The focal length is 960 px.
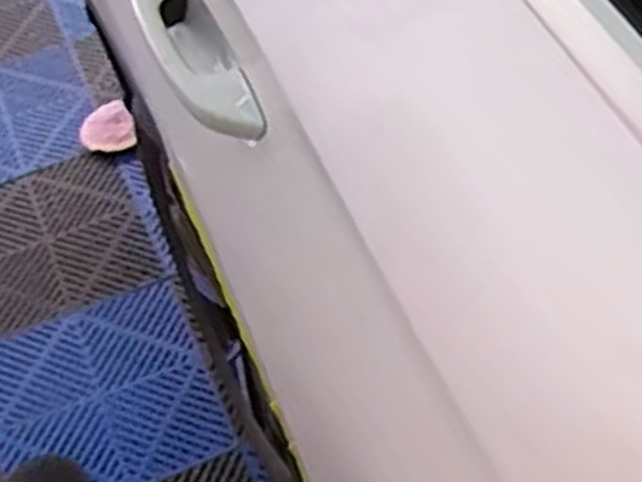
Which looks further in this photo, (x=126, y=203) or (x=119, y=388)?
(x=126, y=203)

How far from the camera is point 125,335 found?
1736 mm

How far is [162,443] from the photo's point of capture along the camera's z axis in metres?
1.608

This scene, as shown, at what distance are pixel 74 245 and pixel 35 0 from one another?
0.748 metres

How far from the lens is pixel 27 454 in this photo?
159.1 centimetres

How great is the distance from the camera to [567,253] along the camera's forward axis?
2.937ft

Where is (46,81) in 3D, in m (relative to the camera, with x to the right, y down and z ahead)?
(-0.608, -0.353, 2.113)

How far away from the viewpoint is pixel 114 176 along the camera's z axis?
193.5 cm

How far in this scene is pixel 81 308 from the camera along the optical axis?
175.3 centimetres

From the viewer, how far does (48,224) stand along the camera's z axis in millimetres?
1899

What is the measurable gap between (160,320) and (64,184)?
38.6cm

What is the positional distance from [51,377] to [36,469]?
19.1 cm

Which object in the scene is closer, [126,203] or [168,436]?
[168,436]

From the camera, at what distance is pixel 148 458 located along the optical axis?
5.202 feet

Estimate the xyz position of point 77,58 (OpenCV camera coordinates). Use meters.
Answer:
(-0.543, -0.408, 2.137)

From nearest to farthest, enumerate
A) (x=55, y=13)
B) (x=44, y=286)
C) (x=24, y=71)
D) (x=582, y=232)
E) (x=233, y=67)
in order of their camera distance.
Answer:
(x=233, y=67), (x=582, y=232), (x=44, y=286), (x=24, y=71), (x=55, y=13)

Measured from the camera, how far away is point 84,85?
212.3 cm

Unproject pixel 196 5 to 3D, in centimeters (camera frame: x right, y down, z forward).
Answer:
(-10.0, -18.9, 77.1)

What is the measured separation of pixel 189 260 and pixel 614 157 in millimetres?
820

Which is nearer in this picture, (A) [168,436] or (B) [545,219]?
(B) [545,219]

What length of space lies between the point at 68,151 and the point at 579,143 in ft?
4.507

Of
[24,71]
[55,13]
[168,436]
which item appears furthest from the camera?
[55,13]

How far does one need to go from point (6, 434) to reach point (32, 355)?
0.491ft
